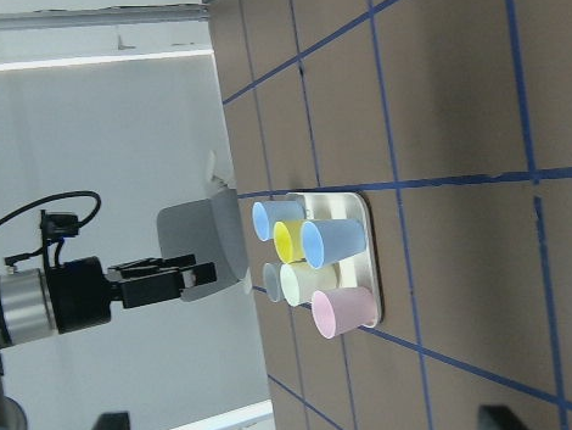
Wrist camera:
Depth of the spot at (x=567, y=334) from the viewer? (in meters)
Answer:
I'd estimate 0.578 m.
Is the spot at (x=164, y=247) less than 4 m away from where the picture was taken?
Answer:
yes
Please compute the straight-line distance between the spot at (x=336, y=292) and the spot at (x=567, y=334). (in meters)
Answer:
Approximately 0.380 m.
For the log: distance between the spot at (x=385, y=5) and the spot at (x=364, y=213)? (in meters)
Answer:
0.304 m or so.
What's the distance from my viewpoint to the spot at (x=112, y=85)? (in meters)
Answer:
The camera is 2.504 m from the spot at (x=112, y=85).
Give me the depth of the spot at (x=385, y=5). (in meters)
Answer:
Depth: 0.758 m.
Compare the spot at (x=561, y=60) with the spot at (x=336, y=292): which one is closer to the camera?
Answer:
The spot at (x=561, y=60) is closest.
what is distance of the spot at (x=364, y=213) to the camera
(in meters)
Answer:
Looks like 0.886 m.
